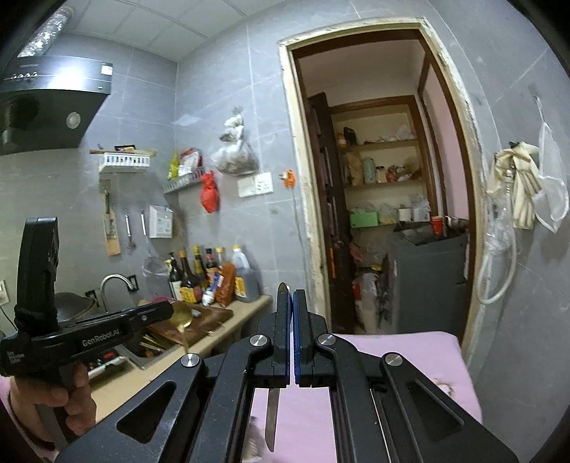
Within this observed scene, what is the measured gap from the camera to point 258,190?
92.2 cm

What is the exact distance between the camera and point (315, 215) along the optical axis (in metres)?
0.867

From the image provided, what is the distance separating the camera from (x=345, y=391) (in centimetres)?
5.2

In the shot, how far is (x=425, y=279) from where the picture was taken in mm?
1017

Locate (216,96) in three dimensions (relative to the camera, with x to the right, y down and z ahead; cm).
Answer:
(-37.4, -76.7, 93.8)

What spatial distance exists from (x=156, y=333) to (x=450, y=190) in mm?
2012

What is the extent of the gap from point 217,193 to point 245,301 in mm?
524

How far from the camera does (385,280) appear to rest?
167.7cm

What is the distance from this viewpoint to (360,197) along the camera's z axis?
2018 mm

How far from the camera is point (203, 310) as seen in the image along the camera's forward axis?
82.8 cm

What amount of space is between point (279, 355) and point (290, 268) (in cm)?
86.3

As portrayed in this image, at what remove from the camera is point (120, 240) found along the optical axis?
2.650 feet

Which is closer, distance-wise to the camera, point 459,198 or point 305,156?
point 305,156

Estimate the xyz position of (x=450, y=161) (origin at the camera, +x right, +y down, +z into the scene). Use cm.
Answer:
(118.2, -57.3, 117.8)

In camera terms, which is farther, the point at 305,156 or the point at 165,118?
the point at 165,118

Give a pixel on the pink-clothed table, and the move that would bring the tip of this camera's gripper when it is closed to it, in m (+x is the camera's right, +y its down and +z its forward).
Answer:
(409, 352), offset (0.313, 0.249, 0.310)

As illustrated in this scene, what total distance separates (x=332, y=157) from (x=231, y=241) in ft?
3.465

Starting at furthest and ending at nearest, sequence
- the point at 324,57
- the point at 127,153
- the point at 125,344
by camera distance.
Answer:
the point at 324,57 → the point at 127,153 → the point at 125,344
